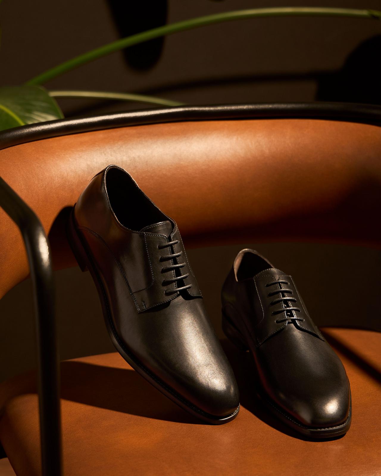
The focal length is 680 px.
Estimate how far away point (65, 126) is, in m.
0.685
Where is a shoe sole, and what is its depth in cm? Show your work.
Location: (115, 340)
Endpoints: (66, 231), (213, 423)
Apparent size = √((213 − 66)² + (423 − 231)²) = 242 px
Physical size ≈ 21.8 cm
Distance from the camera = focal length × physical size / apparent size = 680 × 21.8 / 242 = 61.3 cm
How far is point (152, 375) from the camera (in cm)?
58.4
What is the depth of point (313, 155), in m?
0.752
